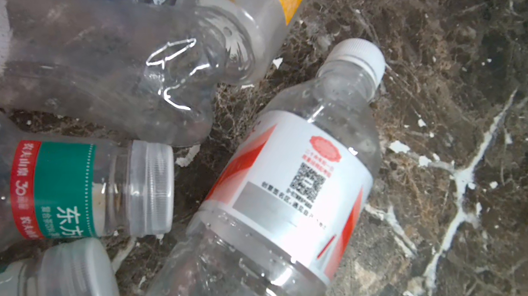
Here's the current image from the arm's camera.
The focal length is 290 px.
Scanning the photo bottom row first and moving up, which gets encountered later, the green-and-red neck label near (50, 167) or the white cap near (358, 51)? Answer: the white cap
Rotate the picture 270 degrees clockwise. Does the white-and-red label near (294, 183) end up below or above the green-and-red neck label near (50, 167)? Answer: above
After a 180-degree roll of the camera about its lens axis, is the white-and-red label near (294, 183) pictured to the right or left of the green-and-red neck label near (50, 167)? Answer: left
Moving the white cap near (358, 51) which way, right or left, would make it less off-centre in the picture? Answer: left
